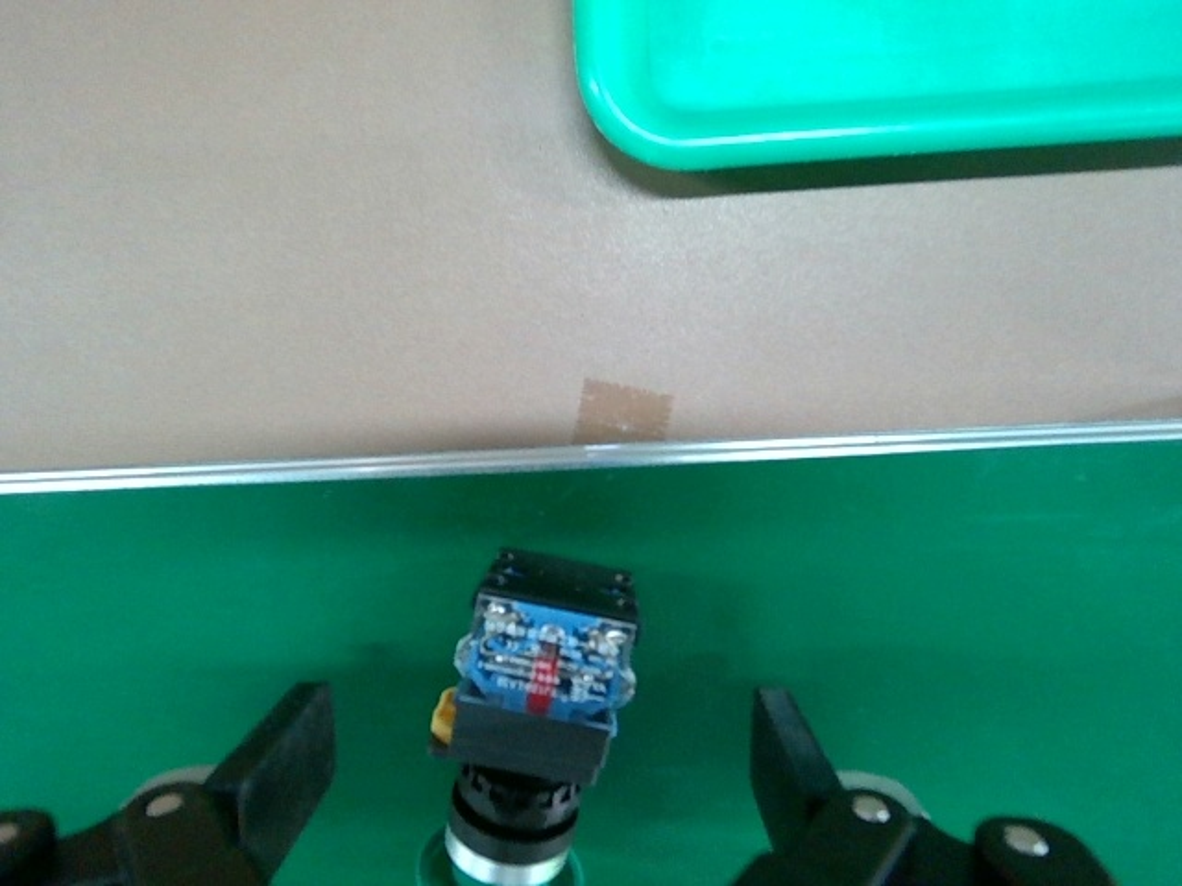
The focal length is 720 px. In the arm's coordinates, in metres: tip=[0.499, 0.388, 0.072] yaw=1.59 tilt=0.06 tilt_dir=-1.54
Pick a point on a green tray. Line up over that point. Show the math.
Green tray: pixel (695, 83)
Where the gripper would land: (548, 706)
Offset right in the image ≈ 0.039 m
Offset up in the image ≈ 0.162 m
Image right, in the arm's axes = (cos(yaw), sin(yaw)) = (cos(1.59), sin(1.59)) = (-0.019, 1.000)
Image up, in the arm's axes = (-sin(yaw), cos(yaw)) = (-1.000, -0.019)
Move = offset right * image right + offset up * image up = 0.039 * (-0.019, 1.000) + 0.162 * (-1.000, -0.019) = (-0.163, 0.036) m
New position = tip + move = (0.499, 0.388) + (-0.163, 0.036) = (0.336, 0.424) m
Distance to move = sqrt((-0.163)^2 + 0.036^2) = 0.167 m
Lined up before moving (within 0.02 m)? 0.167 >= 0.02, so no
